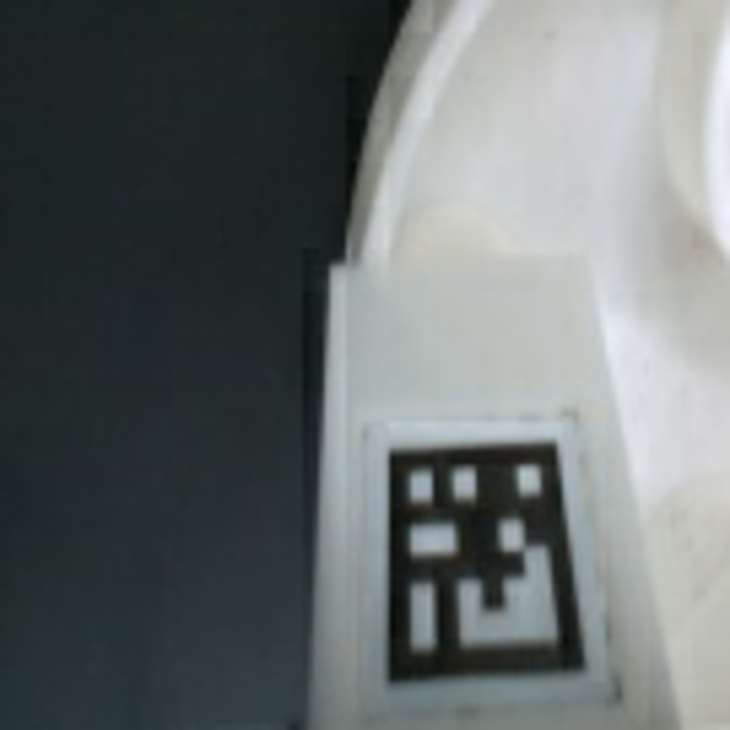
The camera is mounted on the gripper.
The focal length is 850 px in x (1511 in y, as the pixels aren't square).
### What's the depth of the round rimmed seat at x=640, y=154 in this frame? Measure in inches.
5.3in

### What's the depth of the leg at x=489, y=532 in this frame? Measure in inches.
3.2in

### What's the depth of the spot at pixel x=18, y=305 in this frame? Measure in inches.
5.8in

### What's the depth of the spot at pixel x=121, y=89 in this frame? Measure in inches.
5.5in

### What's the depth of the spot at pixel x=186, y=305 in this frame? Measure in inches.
5.8in

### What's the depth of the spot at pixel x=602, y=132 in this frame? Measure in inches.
5.3in

